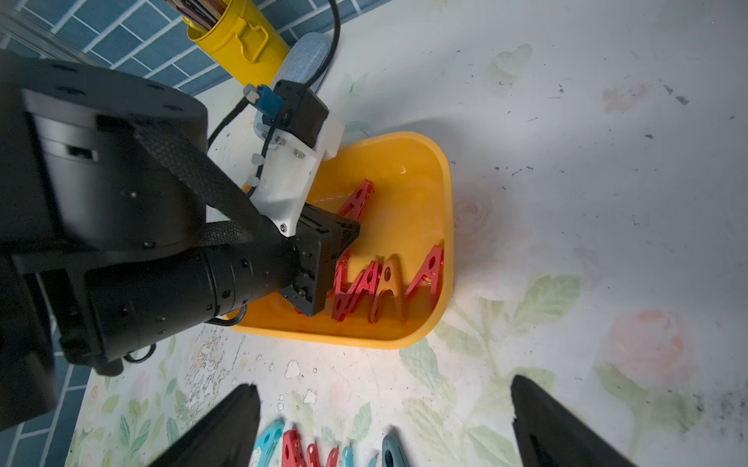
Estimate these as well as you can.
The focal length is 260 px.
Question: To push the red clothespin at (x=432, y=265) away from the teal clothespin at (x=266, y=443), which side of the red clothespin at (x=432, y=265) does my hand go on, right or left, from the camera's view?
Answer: Left

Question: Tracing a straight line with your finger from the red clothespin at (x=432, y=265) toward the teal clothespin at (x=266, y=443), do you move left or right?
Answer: Left

